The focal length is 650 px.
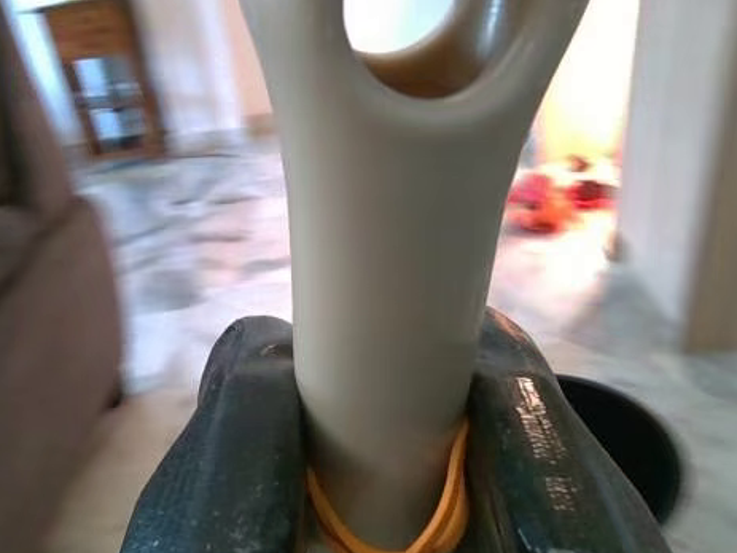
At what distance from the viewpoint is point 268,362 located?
0.07 metres

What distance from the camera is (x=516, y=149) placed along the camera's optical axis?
0.207 ft

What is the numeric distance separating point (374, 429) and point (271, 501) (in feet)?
0.05

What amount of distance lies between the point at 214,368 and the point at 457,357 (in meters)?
0.03

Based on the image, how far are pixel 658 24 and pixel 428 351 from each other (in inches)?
55.19

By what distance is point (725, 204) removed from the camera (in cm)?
112.4

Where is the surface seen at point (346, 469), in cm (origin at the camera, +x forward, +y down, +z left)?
(7.1, 2.1, 0.2)

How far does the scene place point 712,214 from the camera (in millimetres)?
1132

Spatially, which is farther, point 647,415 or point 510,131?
point 647,415

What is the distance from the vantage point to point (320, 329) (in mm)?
64

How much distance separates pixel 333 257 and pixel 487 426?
2.4cm

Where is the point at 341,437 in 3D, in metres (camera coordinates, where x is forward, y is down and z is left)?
(0.069, 0.017, 0.003)

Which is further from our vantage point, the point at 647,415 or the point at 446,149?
the point at 647,415

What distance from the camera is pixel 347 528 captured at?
74mm

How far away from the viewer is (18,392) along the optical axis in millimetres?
900

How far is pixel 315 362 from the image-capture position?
0.218ft

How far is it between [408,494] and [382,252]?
0.097 feet

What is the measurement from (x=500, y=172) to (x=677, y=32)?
1323 millimetres

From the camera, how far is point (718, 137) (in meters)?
1.07

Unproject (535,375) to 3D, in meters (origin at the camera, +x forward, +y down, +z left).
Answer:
(0.074, 0.011, -0.019)
